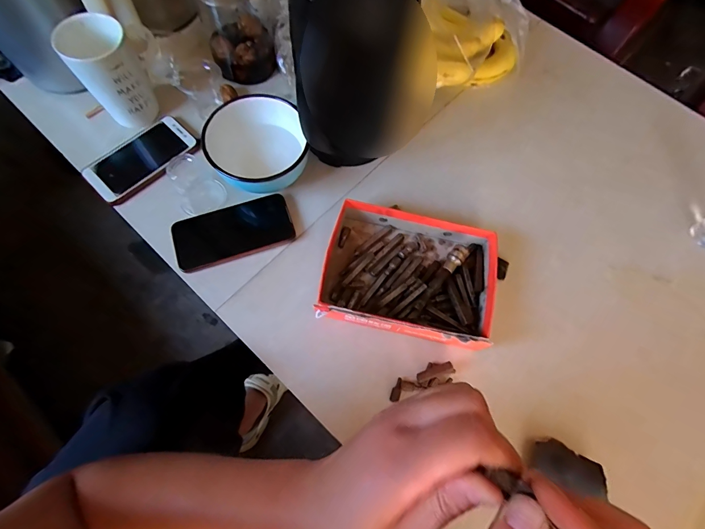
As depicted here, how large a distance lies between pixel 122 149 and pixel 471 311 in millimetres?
553

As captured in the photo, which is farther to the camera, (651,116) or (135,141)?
(651,116)

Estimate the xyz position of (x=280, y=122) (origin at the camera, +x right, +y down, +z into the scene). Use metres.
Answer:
(-0.104, -0.203, 0.516)

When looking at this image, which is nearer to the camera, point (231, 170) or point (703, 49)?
point (231, 170)

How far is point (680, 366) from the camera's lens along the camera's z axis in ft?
1.518

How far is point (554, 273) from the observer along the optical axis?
0.506 m

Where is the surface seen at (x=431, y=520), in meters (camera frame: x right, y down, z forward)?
(0.038, 0.122, 0.172)

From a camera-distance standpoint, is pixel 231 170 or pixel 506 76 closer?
pixel 231 170

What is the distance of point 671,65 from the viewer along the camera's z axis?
1283mm

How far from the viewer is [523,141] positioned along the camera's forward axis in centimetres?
59.3

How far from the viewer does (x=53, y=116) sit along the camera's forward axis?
23.92 inches

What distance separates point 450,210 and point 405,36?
0.237 meters

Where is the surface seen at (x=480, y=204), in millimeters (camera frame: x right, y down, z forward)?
(196, -92, 551)

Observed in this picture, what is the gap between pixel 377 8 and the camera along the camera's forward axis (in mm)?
374

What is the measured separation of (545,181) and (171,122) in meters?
0.584

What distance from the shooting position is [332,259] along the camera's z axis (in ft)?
1.594

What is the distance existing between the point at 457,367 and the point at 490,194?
10.65 inches

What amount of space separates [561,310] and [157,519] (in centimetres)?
48.7

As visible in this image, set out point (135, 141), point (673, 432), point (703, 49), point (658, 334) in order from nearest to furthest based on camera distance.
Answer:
point (673, 432)
point (658, 334)
point (135, 141)
point (703, 49)

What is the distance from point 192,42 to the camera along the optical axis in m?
0.581

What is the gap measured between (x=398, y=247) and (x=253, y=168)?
23.1 cm

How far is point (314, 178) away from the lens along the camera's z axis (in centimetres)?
53.6

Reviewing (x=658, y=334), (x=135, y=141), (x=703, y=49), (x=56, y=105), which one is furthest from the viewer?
(x=703, y=49)
